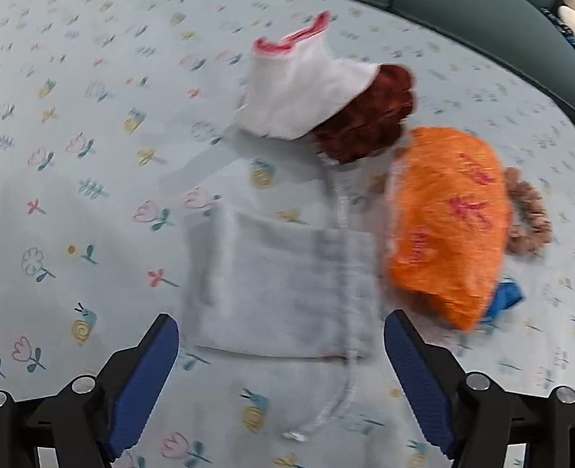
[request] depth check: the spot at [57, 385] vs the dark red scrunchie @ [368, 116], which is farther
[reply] The dark red scrunchie @ [368, 116].
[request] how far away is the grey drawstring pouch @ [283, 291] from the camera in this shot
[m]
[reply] 0.175 meters.
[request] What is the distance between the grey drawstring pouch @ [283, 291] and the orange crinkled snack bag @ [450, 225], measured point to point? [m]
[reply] 0.099 meters.
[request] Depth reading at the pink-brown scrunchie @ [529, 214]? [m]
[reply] 0.225 meters.
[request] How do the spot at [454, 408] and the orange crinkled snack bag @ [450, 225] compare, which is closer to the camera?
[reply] The spot at [454, 408].
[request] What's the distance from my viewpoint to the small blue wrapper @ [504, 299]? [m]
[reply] 0.177 meters.
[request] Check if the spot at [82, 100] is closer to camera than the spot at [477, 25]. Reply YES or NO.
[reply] YES.
